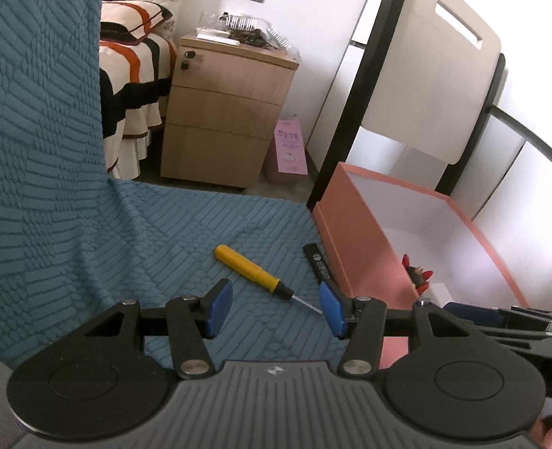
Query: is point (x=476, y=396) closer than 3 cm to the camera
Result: no
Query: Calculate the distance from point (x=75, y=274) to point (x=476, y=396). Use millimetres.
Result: about 367 mm
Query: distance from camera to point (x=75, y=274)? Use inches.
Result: about 10.5 in
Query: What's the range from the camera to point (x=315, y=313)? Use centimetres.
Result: about 33.9 cm
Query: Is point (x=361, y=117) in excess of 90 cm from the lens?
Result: no
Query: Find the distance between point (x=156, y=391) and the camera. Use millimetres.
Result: about 48 mm
